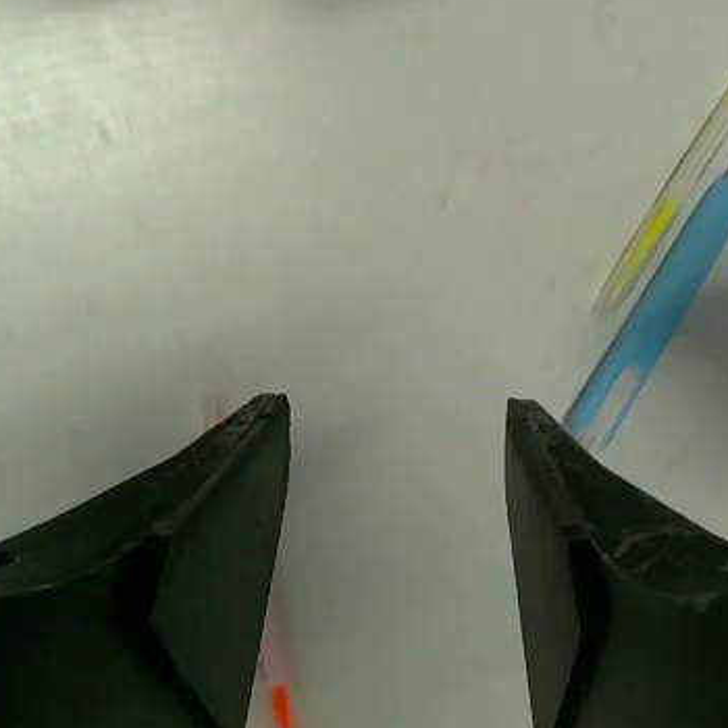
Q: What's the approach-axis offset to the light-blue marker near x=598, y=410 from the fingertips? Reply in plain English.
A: The light-blue marker near x=598, y=410 lies ahead of the gripper tips, along the gripper axis, by 9.7 centimeters.
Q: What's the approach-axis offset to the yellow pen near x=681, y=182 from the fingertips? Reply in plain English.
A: The yellow pen near x=681, y=182 lies ahead of the gripper tips, along the gripper axis, by 18.4 centimeters.
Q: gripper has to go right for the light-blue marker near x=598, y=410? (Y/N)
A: Y
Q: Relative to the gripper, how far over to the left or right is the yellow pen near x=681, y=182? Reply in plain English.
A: The sideways correction needed to align the end effector with the yellow pen near x=681, y=182 is 11.3 centimeters right.
